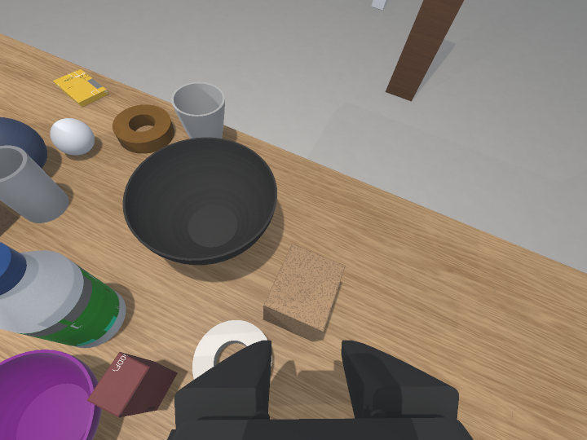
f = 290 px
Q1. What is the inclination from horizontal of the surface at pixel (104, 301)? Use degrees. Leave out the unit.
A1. 90

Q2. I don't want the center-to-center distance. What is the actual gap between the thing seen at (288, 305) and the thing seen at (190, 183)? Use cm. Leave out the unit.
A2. 2.7

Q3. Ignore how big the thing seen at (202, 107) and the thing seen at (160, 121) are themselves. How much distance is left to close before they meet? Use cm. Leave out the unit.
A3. 2.4

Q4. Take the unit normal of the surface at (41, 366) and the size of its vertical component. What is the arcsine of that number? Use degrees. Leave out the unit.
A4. 26

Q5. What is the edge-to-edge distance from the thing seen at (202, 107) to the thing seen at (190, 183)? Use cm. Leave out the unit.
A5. 3.2

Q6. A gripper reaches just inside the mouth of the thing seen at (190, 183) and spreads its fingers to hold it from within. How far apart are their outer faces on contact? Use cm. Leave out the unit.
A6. 13.5

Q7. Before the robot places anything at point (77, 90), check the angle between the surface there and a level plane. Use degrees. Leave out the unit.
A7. 0

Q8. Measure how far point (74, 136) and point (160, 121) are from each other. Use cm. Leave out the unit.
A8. 9.6

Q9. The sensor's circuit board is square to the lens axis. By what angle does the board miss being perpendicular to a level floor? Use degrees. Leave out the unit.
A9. 59

